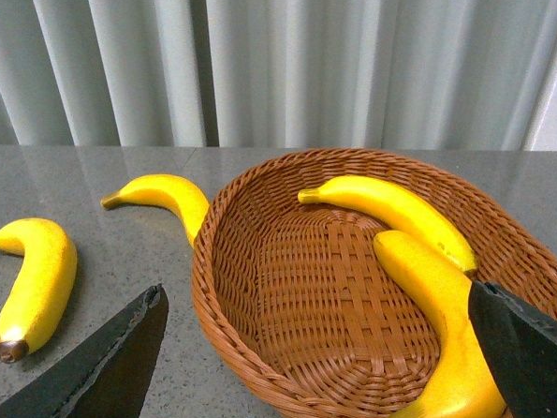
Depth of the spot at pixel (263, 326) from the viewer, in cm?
around 28.0 cm
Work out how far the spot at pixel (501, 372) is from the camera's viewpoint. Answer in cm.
around 8.8 cm
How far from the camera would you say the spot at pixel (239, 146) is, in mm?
around 657 mm
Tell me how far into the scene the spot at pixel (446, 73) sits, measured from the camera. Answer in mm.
around 586 mm
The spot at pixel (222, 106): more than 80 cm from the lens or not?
no
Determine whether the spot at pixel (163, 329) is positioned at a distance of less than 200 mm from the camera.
yes
